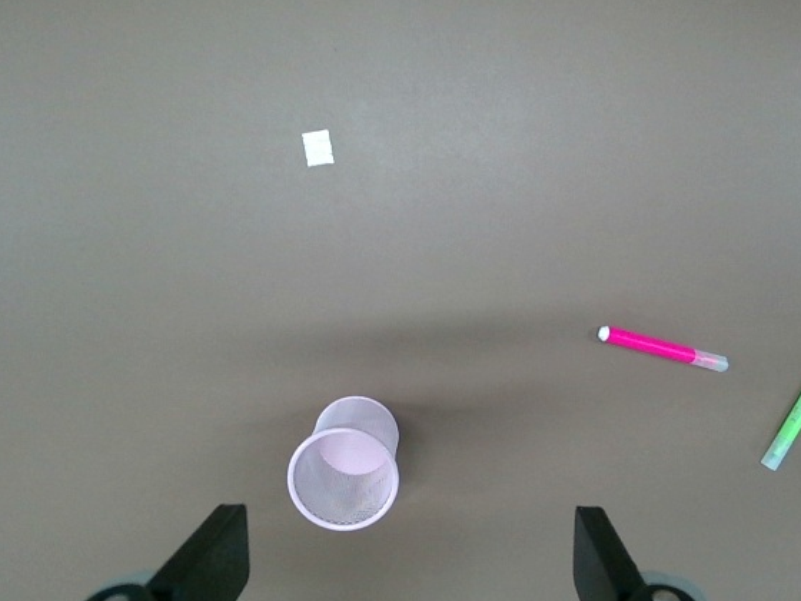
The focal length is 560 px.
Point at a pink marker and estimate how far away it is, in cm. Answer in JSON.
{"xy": [610, 335], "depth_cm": 52.8}
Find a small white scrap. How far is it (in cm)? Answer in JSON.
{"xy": [318, 145], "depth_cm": 49.9}
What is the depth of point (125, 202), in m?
0.501
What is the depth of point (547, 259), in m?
0.522
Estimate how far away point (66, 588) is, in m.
0.560
